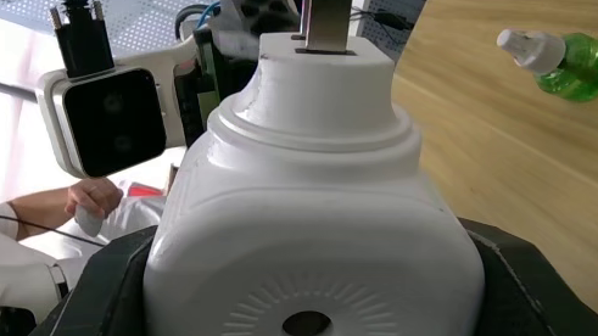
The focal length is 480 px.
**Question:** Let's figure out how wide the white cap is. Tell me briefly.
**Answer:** In reality, the white cap is 2.6 cm wide.

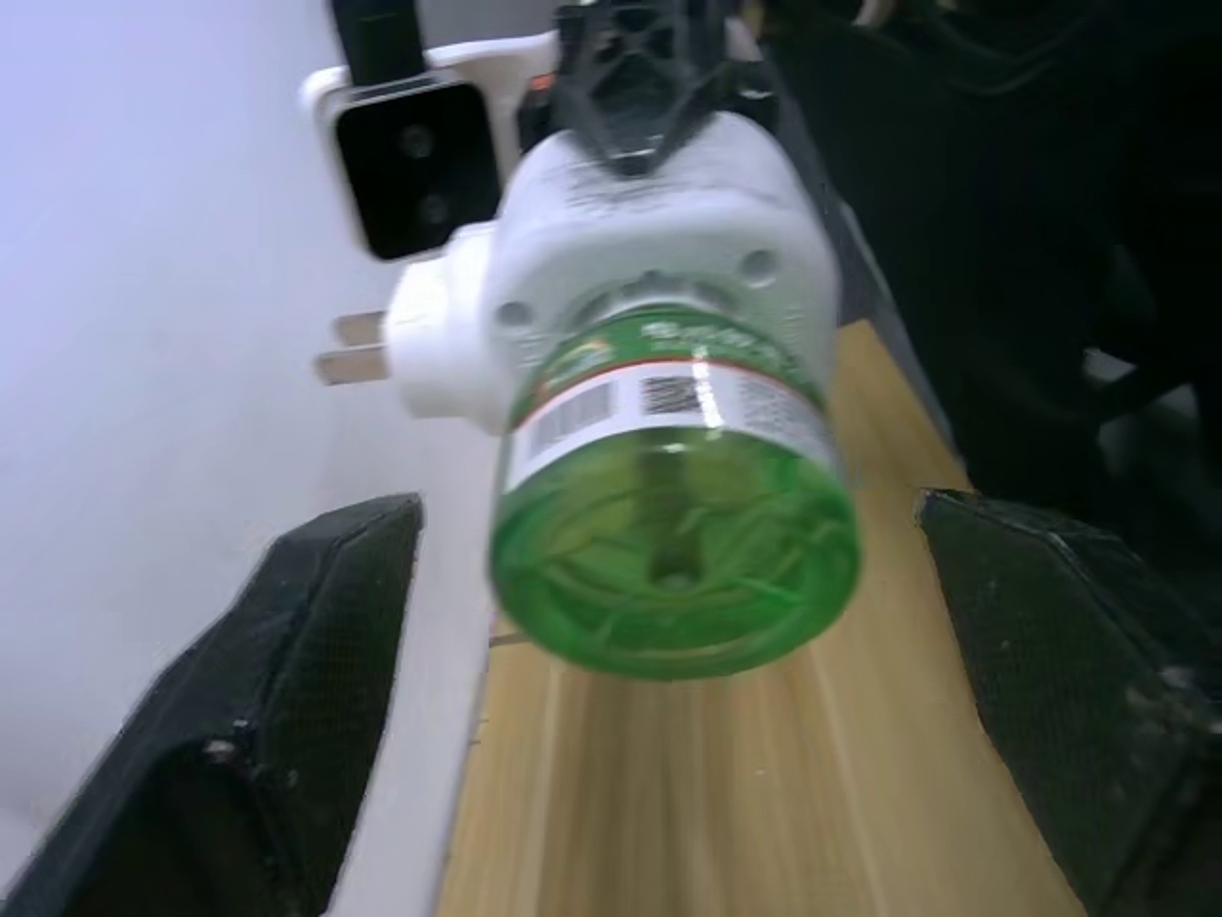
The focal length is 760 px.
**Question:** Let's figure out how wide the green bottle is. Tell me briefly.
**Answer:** In reality, the green bottle is 4.0 cm wide.

